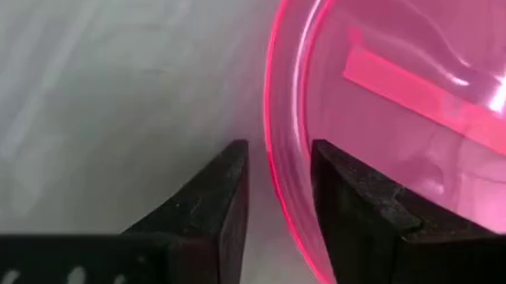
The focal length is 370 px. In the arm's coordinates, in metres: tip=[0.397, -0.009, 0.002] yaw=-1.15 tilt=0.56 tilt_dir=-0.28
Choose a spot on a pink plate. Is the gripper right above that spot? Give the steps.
Pink plate: at (428, 81)
Where the gripper would land: (281, 159)
Error right in the image ~ 0.056 m
Error up in the image ~ 0.025 m
Image right, in the arm's axes = (cos(yaw), sin(yaw)) = (cos(-1.15), sin(-1.15)) = (0.408, -0.913)
Image up, in the arm's axes = (-sin(yaw), cos(yaw)) = (0.913, 0.408)
Move = error right * image right + error up * image up = 0.056 * (0.408, -0.913) + 0.025 * (0.913, 0.408) = (0.046, -0.041) m
Target = tip + move = (0.397, -0.009) + (0.046, -0.041) = (0.443, -0.050) m
Distance to move = sqrt(0.046**2 + (-0.041)**2) = 0.062 m
Lined up (within 0.02 m)? 0.062 >= 0.02, so no
